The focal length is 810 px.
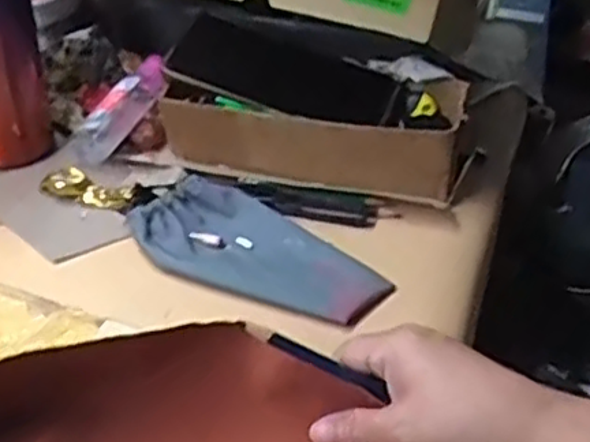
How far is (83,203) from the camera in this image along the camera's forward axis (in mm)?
580

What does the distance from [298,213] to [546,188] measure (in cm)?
25.2

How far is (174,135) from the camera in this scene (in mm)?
614

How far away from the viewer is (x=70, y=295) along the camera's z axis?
1.713ft

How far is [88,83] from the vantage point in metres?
0.66

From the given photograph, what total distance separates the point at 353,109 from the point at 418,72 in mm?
68

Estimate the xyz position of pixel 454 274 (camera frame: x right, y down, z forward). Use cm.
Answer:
(11.1, 3.8, 56.8)

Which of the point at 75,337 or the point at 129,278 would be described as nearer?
the point at 75,337

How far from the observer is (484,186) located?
61.2 centimetres

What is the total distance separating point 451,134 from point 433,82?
6.4 centimetres

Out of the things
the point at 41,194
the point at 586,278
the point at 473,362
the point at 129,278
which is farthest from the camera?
the point at 586,278

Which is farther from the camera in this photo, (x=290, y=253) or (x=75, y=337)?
(x=290, y=253)

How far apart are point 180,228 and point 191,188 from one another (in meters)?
0.03

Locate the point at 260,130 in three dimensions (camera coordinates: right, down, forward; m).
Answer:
(-0.025, -0.066, 0.582)

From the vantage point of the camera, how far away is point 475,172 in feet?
2.00

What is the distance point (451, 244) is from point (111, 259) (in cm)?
23.5

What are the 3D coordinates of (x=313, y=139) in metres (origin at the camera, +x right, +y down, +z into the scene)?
(0.013, -0.058, 0.571)

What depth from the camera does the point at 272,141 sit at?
0.59 m

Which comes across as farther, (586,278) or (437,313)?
(586,278)

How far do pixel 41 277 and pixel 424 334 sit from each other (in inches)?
10.64

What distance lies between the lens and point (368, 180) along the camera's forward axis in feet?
1.90

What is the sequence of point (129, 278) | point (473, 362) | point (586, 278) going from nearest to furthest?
1. point (473, 362)
2. point (129, 278)
3. point (586, 278)

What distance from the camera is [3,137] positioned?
61.2 cm
